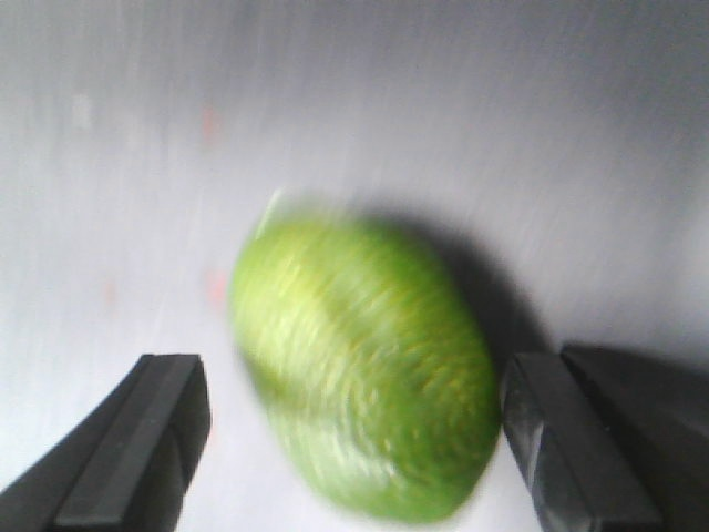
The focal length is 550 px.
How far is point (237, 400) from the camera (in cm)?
16.1
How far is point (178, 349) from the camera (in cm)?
17.5
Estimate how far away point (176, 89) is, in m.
0.170
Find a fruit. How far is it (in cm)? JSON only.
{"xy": [360, 343], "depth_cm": 11.0}
